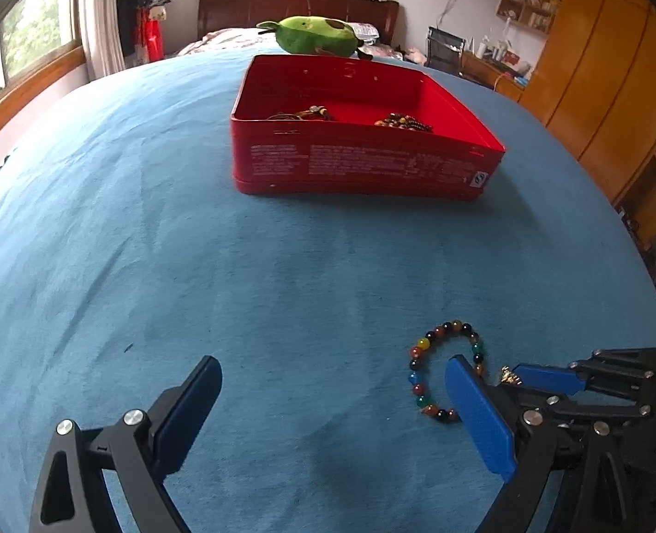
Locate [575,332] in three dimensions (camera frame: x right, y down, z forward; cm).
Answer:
(24.4, 6.1, 19.5)

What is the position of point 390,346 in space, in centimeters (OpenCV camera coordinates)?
(3.9, 4.9, 16.8)

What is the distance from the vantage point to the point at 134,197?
0.210 m

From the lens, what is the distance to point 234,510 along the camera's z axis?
0.333 feet

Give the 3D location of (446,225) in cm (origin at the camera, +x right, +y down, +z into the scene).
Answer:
(10.5, -3.8, 23.7)

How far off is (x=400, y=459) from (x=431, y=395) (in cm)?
4.4

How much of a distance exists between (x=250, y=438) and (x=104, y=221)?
0.213 m

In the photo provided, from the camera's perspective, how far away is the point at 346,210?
22.9 centimetres

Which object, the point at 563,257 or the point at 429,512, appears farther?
the point at 563,257

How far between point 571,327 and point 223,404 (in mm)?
304

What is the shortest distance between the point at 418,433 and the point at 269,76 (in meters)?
0.423

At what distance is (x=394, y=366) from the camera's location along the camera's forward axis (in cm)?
16.1

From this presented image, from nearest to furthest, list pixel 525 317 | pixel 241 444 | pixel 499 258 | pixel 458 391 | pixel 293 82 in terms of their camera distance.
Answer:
pixel 458 391, pixel 241 444, pixel 525 317, pixel 499 258, pixel 293 82

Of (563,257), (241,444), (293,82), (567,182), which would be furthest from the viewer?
(567,182)

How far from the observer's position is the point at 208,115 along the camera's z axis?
303mm

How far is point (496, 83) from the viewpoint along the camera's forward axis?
1718 millimetres

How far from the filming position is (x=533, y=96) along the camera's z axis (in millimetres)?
1394

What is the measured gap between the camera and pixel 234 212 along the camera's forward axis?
0.696ft

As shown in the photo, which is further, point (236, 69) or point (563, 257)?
point (236, 69)

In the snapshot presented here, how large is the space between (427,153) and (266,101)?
9.57 inches

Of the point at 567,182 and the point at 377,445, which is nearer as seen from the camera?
the point at 377,445

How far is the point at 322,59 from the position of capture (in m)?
0.316

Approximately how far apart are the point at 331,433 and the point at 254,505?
2.37 inches
